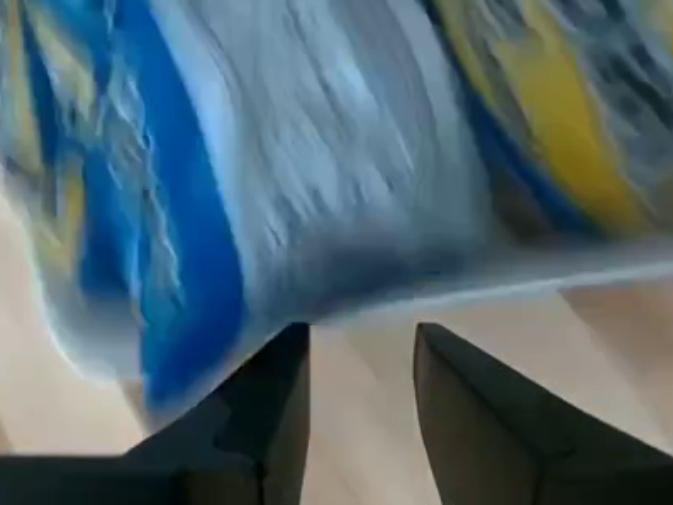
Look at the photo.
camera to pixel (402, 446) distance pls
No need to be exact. Approximately 7 in.
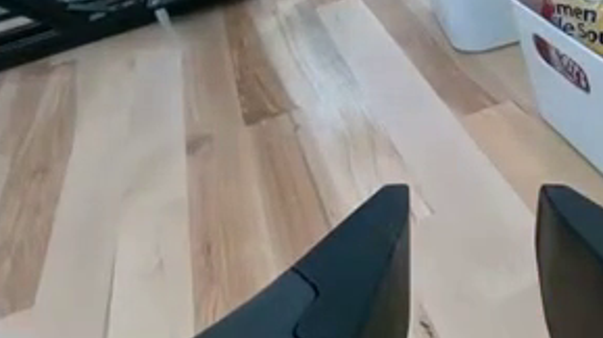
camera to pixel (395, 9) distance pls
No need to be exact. Approximately 23 in.
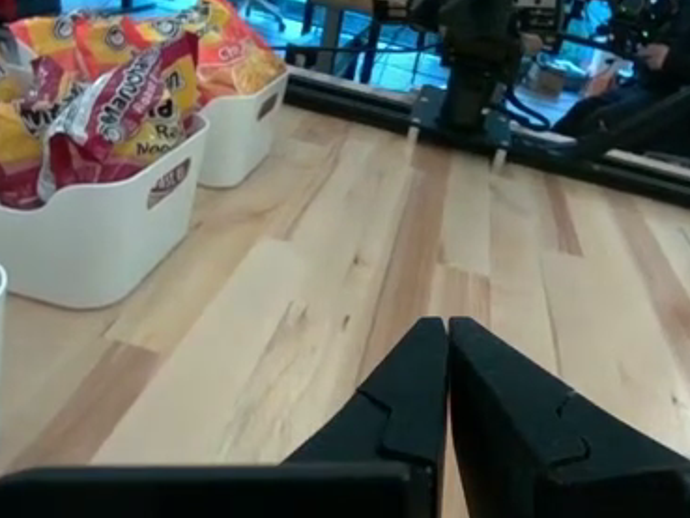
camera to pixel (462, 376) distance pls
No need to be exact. Approximately 3 in.
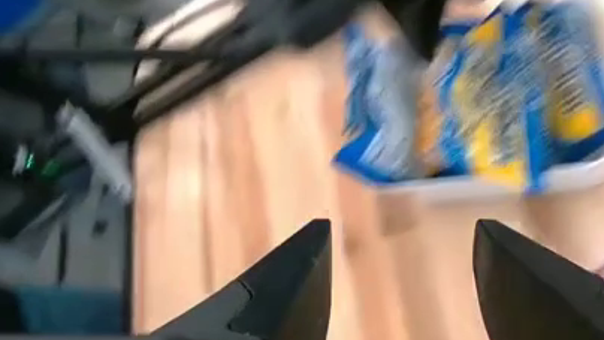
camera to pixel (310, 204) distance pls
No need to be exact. Approximately 21 in.
